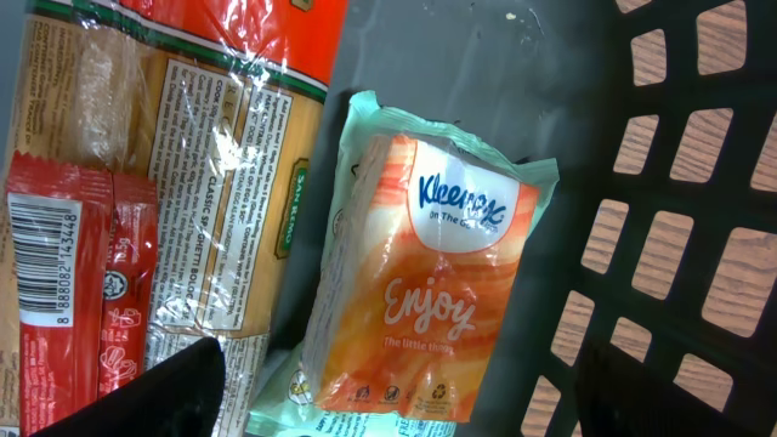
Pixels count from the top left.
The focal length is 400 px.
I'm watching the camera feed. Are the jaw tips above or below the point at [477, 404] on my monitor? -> above
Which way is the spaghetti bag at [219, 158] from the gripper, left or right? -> left
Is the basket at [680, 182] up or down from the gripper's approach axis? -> up
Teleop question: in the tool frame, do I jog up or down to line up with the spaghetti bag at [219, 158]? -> up
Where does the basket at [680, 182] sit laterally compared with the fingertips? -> right: 9.1 cm
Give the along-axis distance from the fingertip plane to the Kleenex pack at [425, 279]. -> about 2.0 cm
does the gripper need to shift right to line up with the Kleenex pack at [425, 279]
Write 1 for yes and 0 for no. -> 1
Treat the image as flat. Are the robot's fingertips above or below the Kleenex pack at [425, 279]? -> below
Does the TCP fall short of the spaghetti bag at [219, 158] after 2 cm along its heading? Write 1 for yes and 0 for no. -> 1
